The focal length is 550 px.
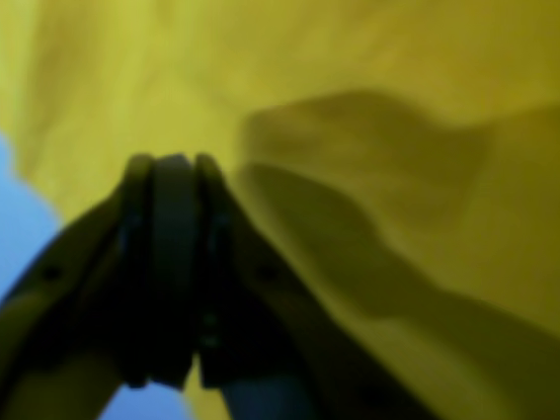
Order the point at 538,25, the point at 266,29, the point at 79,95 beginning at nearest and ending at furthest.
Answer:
1. the point at 538,25
2. the point at 266,29
3. the point at 79,95

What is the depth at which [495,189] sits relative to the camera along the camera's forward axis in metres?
0.09

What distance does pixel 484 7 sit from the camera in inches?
3.16

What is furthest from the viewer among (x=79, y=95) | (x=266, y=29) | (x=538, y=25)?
(x=79, y=95)

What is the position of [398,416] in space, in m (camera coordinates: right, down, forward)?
(0.013, 0.023, 0.064)

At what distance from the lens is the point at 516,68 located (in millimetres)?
80

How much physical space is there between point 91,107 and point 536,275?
136mm

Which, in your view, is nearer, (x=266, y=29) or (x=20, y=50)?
(x=266, y=29)

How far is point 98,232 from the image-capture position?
90 millimetres

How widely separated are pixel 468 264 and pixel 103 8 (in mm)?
114

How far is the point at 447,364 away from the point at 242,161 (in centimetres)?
5.8

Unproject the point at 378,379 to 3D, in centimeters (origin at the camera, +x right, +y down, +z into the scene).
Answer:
(1.1, 2.0, 6.9)

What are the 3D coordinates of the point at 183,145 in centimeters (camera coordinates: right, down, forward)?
(-2.5, -1.7, 14.1)

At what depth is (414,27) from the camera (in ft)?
0.29

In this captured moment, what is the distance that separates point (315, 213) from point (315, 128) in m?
0.02

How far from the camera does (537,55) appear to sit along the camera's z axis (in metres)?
0.08

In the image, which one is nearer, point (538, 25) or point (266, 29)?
point (538, 25)

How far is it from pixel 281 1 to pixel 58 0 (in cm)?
9.6

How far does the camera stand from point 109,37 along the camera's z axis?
0.490 ft

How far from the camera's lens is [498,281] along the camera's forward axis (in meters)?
0.09

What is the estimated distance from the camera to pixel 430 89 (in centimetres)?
9.0

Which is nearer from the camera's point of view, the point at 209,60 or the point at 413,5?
the point at 413,5

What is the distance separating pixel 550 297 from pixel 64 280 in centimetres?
7.1
